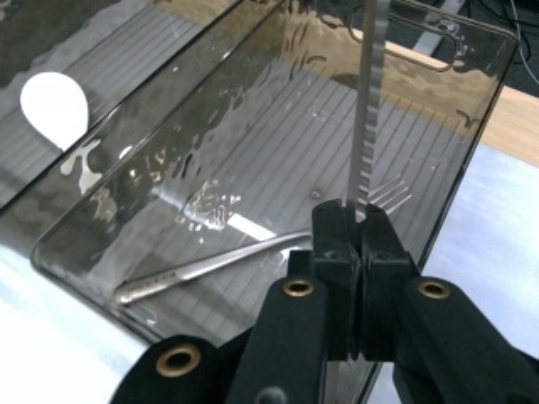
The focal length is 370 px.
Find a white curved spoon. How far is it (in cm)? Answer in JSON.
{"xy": [54, 101], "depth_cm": 27.6}
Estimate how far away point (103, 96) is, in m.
0.304
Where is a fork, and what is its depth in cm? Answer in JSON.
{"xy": [391, 194], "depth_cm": 26.3}
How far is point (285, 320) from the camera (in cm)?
6.1
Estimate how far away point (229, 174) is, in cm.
26.9
